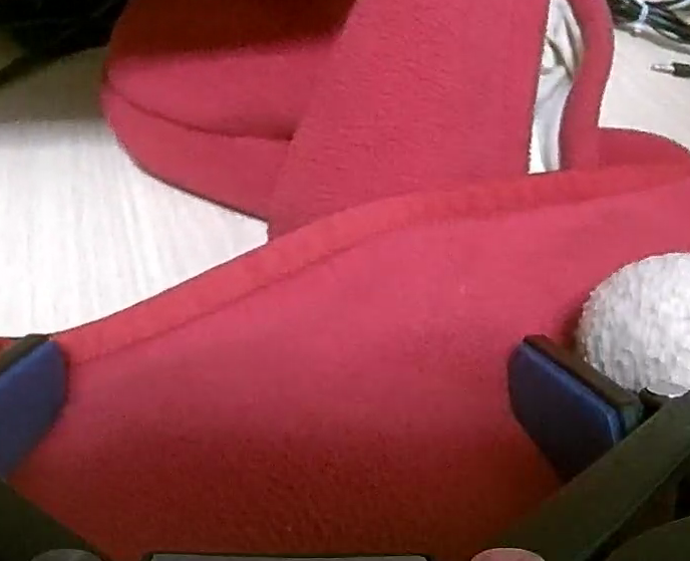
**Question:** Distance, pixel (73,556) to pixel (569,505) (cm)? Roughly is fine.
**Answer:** The distance is about 5 centimetres.

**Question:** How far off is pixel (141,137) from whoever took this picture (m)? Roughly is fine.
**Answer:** About 0.25 metres from the camera.

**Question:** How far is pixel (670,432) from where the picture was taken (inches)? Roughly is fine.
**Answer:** 4 inches.

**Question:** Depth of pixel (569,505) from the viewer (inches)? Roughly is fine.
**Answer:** Its depth is about 3 inches.

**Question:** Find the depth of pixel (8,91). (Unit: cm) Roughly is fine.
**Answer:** Around 29 centimetres.

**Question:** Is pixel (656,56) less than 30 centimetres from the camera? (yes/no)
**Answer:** no

